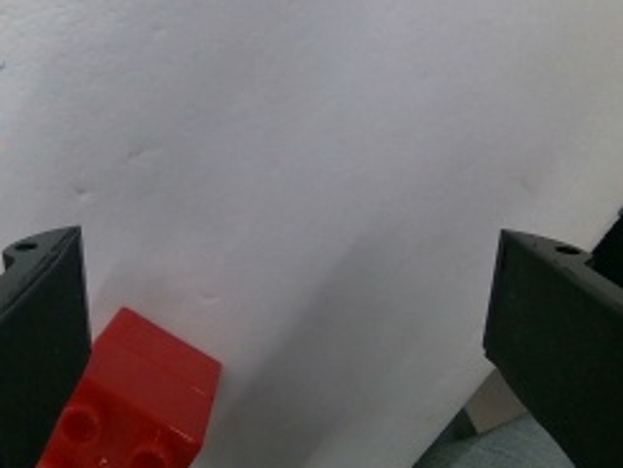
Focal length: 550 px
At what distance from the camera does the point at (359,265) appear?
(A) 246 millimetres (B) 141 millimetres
(B)
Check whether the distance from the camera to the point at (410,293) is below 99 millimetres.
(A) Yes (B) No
(B)
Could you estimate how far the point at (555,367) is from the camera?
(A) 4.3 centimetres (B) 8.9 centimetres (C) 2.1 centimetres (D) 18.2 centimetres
(B)
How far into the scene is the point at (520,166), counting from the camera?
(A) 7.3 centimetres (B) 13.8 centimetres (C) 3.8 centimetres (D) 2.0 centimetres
(B)
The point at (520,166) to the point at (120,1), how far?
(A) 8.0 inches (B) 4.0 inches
(B)
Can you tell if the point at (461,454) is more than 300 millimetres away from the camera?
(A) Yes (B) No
(B)
